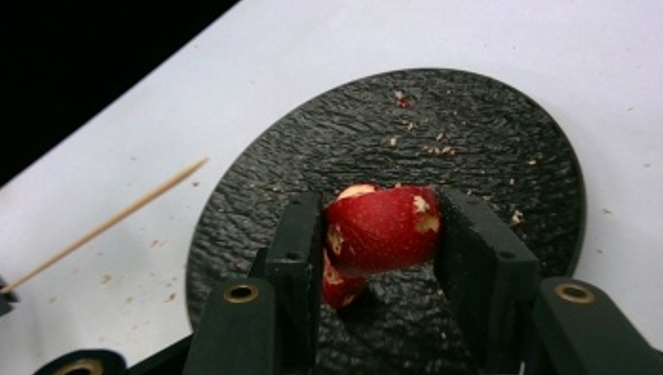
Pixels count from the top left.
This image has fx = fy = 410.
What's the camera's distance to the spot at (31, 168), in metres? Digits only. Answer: 0.49
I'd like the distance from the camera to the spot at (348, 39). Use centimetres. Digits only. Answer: 37
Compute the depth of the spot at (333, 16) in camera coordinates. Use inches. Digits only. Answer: 16
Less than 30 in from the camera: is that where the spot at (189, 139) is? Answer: yes
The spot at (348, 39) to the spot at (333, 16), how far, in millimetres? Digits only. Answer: 57
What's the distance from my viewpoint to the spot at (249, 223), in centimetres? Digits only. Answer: 25
